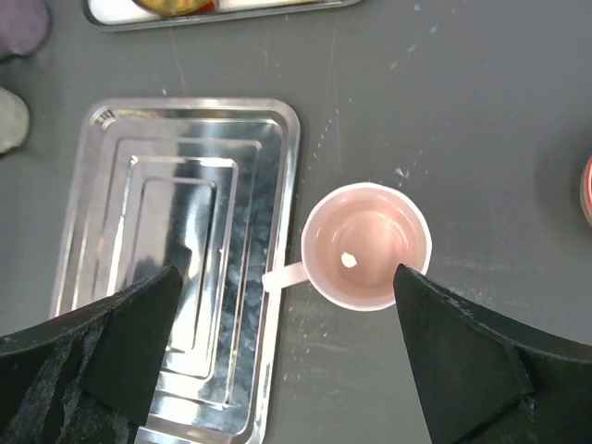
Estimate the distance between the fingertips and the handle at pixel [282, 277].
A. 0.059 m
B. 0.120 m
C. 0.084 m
B. 0.120 m
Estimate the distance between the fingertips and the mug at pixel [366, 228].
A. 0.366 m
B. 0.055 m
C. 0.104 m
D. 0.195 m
D. 0.195 m
